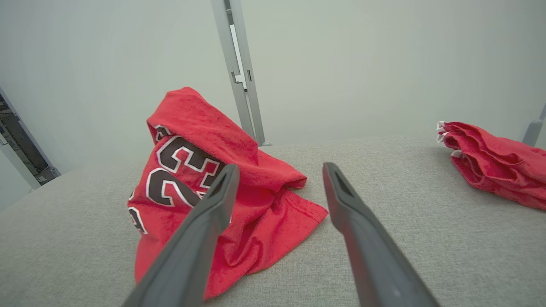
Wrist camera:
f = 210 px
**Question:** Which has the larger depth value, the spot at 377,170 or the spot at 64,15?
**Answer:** That would be the spot at 64,15.

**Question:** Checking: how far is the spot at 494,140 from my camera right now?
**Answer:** I'd say 0.253 m.

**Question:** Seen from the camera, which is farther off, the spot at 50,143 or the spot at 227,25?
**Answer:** Farther: the spot at 50,143

